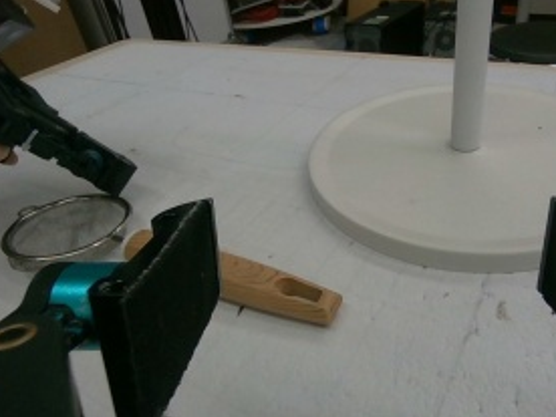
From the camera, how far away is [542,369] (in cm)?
15.5

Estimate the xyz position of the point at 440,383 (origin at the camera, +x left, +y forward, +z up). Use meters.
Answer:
(-0.062, 0.161, -0.067)

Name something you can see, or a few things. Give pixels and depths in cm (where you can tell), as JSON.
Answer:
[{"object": "ring", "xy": [67, 228]}, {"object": "handle", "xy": [281, 293], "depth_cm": 19.8}]

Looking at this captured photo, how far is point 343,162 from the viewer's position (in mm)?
281

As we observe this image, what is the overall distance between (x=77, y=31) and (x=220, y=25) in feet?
2.54

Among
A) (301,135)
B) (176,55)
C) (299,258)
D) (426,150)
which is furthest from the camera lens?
(176,55)

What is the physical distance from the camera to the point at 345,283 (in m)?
0.21

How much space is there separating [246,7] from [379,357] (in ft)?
9.24

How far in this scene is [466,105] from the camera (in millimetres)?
251

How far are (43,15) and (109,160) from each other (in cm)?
186.3

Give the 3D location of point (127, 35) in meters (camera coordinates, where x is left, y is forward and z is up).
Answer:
(0.449, 1.391, 0.527)

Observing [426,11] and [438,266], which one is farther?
[426,11]

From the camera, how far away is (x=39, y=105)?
0.29m

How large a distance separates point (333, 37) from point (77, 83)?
2253 millimetres

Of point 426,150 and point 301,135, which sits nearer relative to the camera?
point 426,150

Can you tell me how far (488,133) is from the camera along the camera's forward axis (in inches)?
11.02

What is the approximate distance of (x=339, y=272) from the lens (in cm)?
21.9

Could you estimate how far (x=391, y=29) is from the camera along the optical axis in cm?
160.8
